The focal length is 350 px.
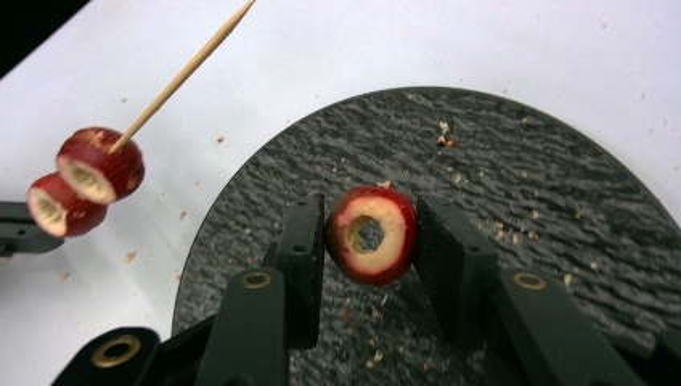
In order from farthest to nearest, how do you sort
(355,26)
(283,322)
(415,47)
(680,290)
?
1. (355,26)
2. (415,47)
3. (680,290)
4. (283,322)

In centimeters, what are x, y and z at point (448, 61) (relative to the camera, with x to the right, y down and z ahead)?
(6.3, -7.5, 20.1)

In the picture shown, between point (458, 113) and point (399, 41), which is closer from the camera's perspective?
point (458, 113)

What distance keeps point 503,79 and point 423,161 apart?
6.9cm

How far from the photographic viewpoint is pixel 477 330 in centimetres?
7.3

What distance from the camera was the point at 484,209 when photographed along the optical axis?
0.154 m

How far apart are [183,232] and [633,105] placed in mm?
246

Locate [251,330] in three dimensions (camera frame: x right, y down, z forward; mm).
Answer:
(-14, 21, 54)

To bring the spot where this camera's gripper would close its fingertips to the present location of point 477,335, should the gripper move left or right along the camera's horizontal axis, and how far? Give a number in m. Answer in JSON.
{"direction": "right", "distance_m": 0.020}

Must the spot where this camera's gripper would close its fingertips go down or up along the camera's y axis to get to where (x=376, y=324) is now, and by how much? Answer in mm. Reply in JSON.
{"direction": "down", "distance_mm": 51}

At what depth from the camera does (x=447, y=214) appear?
0.086 metres

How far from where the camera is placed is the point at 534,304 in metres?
0.059

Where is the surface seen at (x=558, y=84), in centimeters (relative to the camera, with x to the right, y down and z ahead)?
(11.2, -5.5, 17.7)

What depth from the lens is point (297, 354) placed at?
0.513ft

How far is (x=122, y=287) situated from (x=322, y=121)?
0.156m

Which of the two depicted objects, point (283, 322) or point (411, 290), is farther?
point (411, 290)

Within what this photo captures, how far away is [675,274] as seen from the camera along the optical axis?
0.119 metres

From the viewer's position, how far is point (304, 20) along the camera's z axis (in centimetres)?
24.9

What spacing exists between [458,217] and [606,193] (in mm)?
91

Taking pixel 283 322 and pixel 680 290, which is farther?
pixel 680 290

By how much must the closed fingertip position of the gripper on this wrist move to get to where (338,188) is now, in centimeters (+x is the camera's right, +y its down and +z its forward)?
(-1.0, -0.8, 6.5)

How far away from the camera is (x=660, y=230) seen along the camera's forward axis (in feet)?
0.408

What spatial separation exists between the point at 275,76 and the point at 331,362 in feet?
0.588

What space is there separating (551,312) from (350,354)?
0.111 m

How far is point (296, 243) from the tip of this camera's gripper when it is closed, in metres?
0.041

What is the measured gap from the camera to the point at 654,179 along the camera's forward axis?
15.0 centimetres

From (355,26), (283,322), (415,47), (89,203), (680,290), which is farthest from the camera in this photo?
(355,26)
